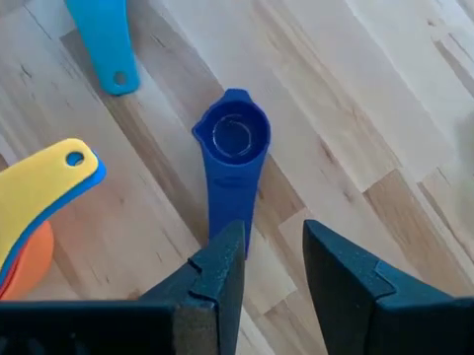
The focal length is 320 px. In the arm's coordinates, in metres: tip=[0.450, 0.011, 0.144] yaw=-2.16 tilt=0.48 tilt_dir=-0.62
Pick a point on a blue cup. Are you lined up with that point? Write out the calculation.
Blue cup: at (231, 131)
Where the gripper would land: (257, 223)
Gap right in the picture ~ -0.021 m
Gap up in the picture ~ 0.073 m
Picture right, in the arm's axes = (cos(yaw), sin(yaw)) = (cos(-2.16), sin(-2.16)) = (-0.556, -0.831)
Picture up, in the arm's axes = (-sin(yaw), cos(yaw)) = (0.831, -0.556)
Move = gap right * picture right + gap up * picture up = -0.021 * (-0.556, -0.831) + 0.073 * (0.831, -0.556) = (0.072, -0.023) m
Target = tip + move = (0.450, 0.011) + (0.072, -0.023) = (0.522, -0.012) m
Distance to move = sqrt(0.072**2 + (-0.023)**2) = 0.076 m
Lined up (within 0.02 m)? 0.076 >= 0.02, so no
